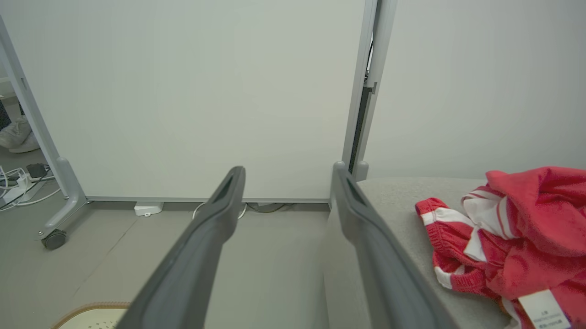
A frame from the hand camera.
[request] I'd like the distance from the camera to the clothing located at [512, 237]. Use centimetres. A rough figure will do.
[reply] 21 cm
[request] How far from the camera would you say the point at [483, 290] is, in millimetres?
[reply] 218 mm
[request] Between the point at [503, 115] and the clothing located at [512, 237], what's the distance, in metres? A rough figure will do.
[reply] 0.68 m
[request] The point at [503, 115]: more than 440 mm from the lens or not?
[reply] yes
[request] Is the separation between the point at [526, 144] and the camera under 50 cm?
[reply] no
